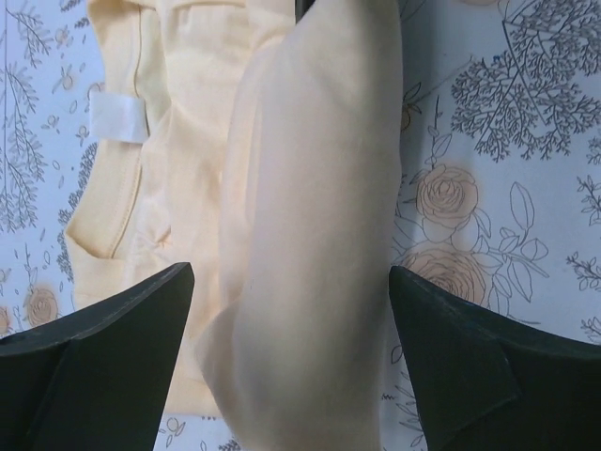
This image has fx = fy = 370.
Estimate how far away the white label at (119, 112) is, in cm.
22.2
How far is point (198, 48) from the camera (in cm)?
19.4
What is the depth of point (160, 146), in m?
0.200
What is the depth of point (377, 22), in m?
0.120
